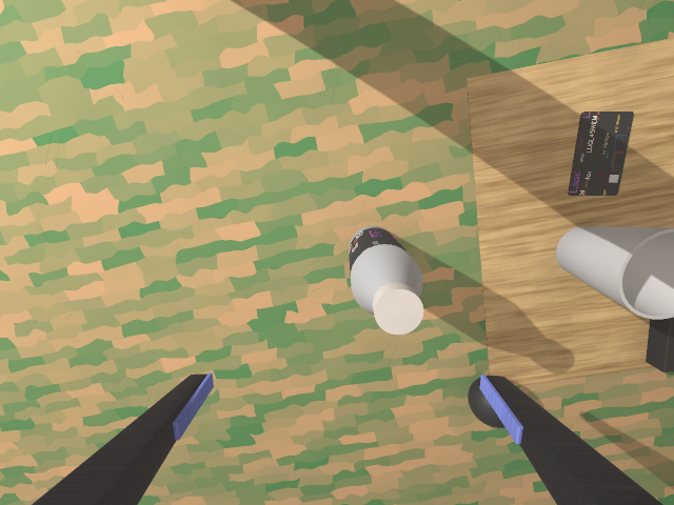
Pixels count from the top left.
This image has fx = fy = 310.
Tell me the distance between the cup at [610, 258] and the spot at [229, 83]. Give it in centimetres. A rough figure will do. 40 cm
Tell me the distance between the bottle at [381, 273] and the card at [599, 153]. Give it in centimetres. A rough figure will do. 30 cm
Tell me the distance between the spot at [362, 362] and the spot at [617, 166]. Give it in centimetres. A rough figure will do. 36 cm
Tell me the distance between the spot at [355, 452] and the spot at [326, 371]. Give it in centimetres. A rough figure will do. 13 cm
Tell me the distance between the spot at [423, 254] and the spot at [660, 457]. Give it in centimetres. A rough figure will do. 44 cm
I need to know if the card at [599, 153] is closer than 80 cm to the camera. yes
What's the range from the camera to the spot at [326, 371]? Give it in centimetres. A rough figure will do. About 40 cm from the camera.
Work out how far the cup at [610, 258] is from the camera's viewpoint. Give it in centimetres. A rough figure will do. Close to 27 cm.
